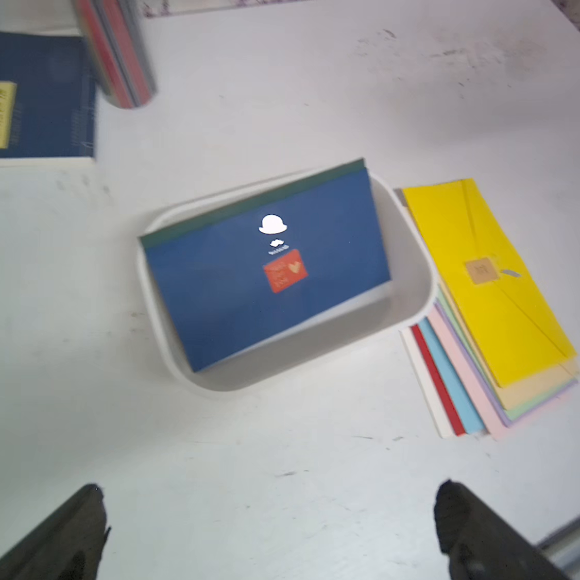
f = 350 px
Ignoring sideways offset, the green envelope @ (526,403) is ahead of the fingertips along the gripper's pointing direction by 20 cm.
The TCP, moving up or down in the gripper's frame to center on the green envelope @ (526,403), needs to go 15 cm down.
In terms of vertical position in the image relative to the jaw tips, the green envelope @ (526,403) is further up.
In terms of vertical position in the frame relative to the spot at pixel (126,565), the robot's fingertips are further up.
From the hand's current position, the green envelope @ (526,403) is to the right.
